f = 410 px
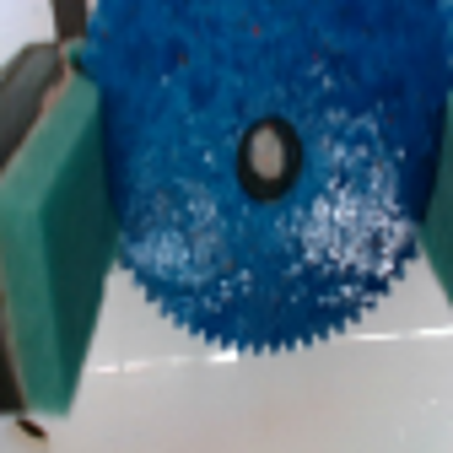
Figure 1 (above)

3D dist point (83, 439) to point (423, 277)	28cm
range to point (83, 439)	29cm
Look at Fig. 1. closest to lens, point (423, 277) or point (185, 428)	point (423, 277)
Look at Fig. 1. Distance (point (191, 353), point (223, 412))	6cm
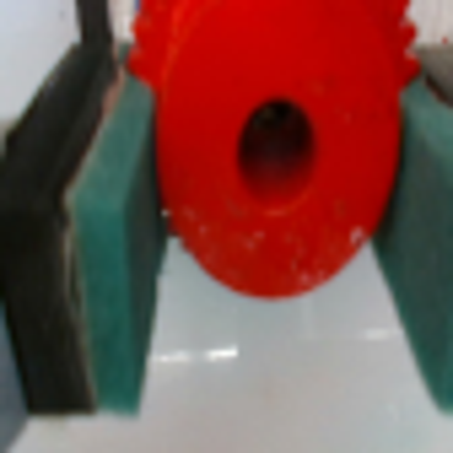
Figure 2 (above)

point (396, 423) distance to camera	30cm
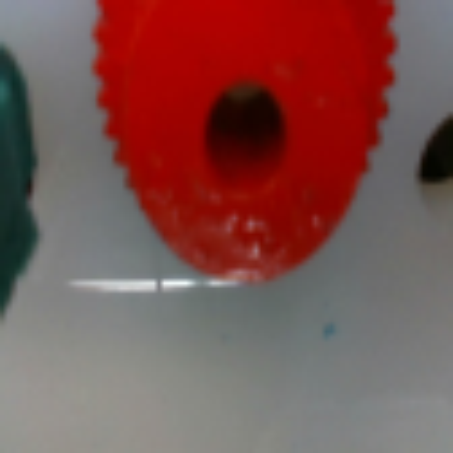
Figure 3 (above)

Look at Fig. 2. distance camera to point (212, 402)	29cm
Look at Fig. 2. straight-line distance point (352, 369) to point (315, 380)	3cm
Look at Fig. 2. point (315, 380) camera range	28cm
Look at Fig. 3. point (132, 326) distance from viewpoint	32cm
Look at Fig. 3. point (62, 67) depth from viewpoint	26cm
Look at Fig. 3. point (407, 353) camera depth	32cm
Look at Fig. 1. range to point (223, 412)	29cm
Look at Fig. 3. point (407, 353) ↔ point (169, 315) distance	20cm
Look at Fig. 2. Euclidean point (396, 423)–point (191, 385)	17cm
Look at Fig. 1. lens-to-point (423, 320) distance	26cm
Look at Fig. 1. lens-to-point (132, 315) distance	26cm
